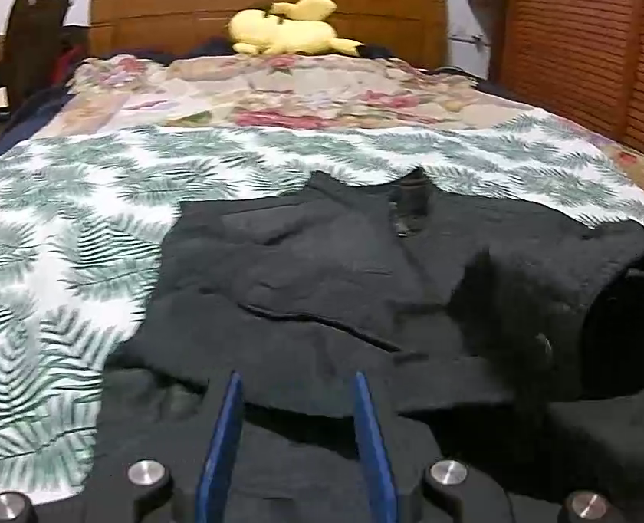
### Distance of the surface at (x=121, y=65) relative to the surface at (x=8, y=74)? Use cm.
Looks like 46.4 centimeters.

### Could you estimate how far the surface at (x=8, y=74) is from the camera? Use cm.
Depth: 97.4 centimeters.

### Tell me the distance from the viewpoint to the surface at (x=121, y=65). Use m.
The depth is 1.380 meters.

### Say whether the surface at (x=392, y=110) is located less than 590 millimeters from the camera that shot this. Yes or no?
No.

